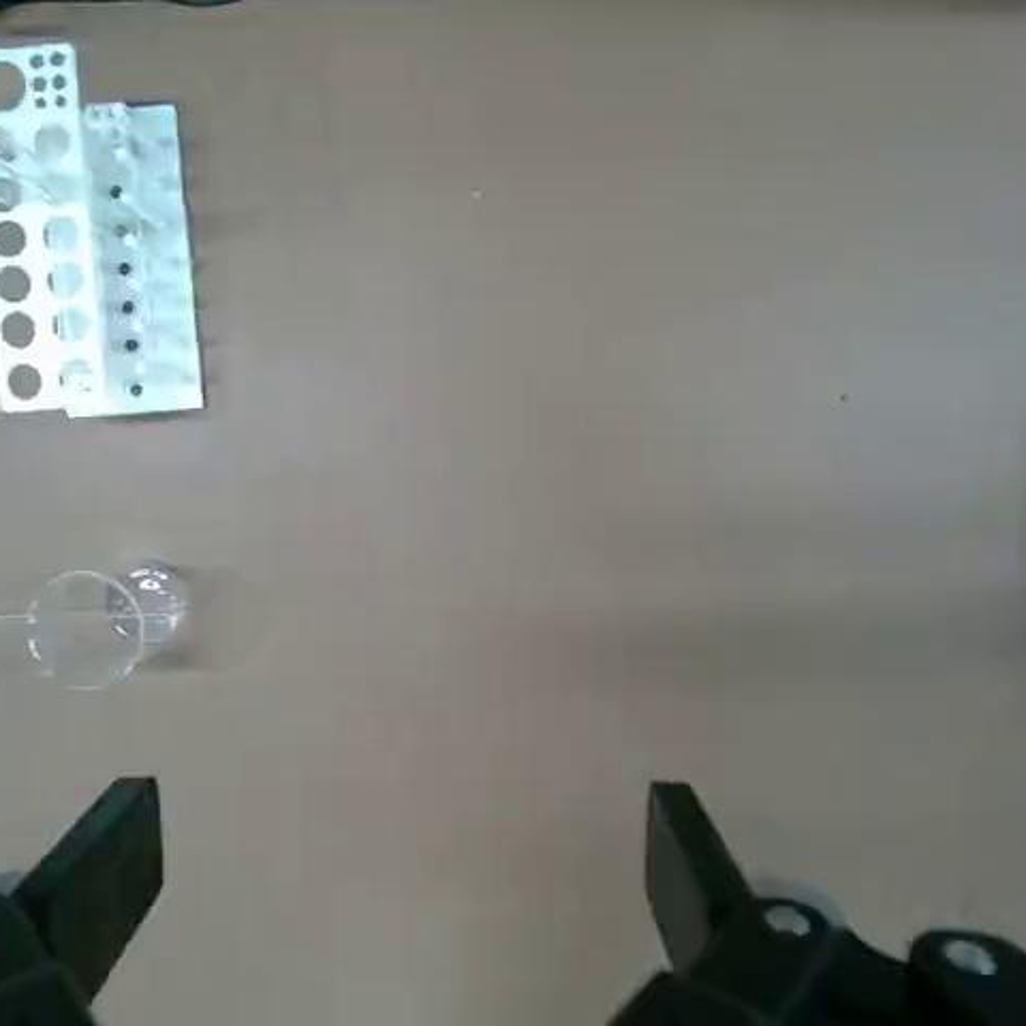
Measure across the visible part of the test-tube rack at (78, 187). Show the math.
Physical size: about 22.8 cm
Opposite edges: (34, 46), (69, 414)
Size in the image = sqrt((69 - 34)^2 + (414 - 46)^2) = 370 px
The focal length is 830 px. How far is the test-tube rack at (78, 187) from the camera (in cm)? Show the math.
Depth = focal length * physical size / size in the image = 830 * 22.8 / 370 = 51.1 cm
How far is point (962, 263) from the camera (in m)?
0.590
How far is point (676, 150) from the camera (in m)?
0.590
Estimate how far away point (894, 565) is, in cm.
60.7
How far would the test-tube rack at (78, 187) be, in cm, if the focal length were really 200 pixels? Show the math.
Depth = focal length * physical size / size in the image = 200 * 22.8 / 370 = 12.3 cm
